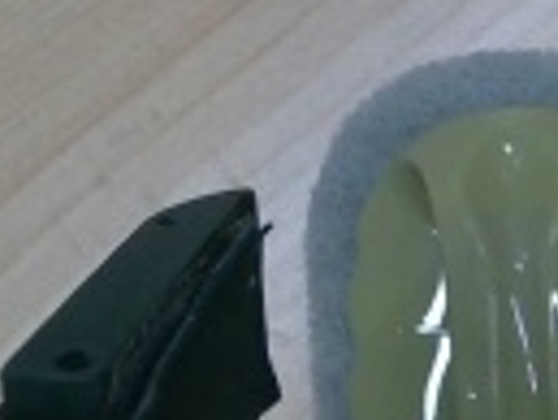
the spot at (x=434, y=257) depth value (cm) = 15
lens-to-spot at (x=555, y=140) distance (cm) = 15
excess range of the spot at (x=36, y=322) relative to the spot at (x=430, y=318) (cm) = 6
greater camera distance (the spot at (x=473, y=261), the spot at (x=75, y=106)) = spot at (x=75, y=106)
the spot at (x=19, y=23) distance from viewpoint (cm) = 22
line length the spot at (x=555, y=140) to the spot at (x=36, y=322) (cm) = 12
dist the spot at (x=19, y=23) to the spot at (x=430, y=318) (cm) = 12
the spot at (x=434, y=257) / the spot at (x=75, y=106) distance (cm) = 10
